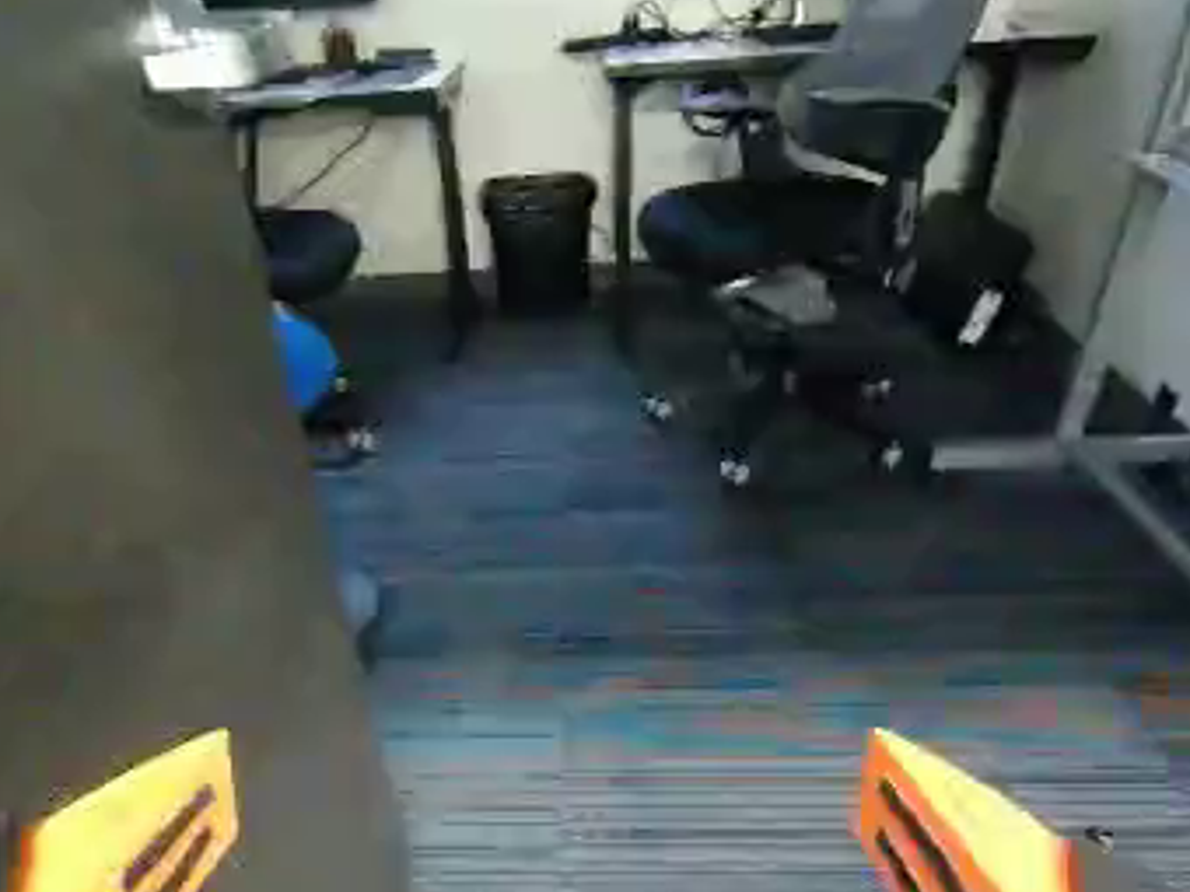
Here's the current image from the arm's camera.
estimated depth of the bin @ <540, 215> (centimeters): 264.5
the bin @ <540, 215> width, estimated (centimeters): 30.8
